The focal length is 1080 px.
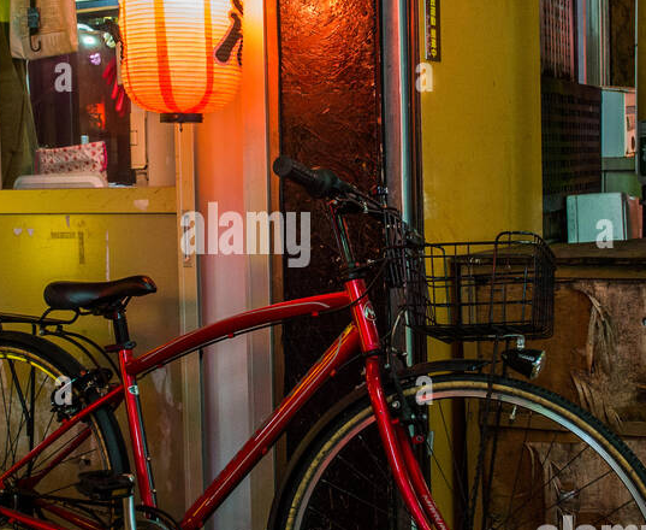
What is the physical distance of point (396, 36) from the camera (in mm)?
4503

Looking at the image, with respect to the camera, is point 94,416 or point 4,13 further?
point 4,13

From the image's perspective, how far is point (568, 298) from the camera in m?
4.52

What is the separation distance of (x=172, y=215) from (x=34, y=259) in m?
0.90

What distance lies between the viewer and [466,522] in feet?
12.0

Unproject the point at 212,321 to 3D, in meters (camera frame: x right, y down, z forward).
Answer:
(-0.51, 0.26, 4.99)

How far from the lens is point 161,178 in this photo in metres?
5.03

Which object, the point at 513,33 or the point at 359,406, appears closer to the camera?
the point at 359,406

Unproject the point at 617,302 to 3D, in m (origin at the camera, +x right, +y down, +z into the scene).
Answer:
(1.17, 0.15, 4.43)

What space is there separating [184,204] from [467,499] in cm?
178

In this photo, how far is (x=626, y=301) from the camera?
442 cm

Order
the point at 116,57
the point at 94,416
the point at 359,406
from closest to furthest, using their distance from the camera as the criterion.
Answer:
the point at 359,406 → the point at 94,416 → the point at 116,57

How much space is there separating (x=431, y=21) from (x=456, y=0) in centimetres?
39

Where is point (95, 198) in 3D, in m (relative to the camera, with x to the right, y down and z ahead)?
(-1.09, -0.32, 5.15)

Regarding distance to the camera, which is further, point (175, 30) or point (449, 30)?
point (449, 30)

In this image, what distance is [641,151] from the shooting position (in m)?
5.97

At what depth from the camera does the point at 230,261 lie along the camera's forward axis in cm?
487

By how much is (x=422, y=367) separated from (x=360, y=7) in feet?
5.42

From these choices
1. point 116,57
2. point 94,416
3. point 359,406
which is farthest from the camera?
point 116,57

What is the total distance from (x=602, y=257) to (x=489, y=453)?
98 cm

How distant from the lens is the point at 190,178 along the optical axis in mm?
4852

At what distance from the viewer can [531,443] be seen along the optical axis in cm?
451

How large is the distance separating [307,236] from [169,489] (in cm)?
145
